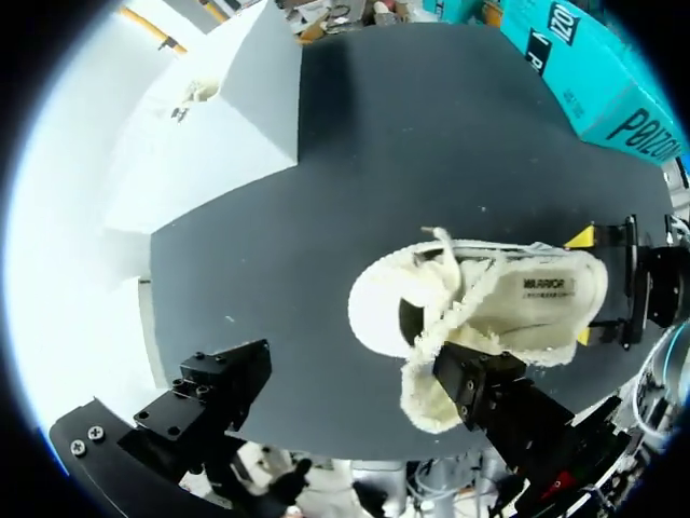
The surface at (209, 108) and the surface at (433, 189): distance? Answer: 217 millimetres
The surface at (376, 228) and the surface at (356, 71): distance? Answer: 235 millimetres
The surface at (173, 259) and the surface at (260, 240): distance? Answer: 195 millimetres
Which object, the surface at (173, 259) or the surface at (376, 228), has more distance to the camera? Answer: The surface at (173, 259)
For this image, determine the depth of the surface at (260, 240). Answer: 249 millimetres
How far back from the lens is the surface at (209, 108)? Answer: 120 millimetres
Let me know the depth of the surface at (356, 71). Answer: 233 millimetres
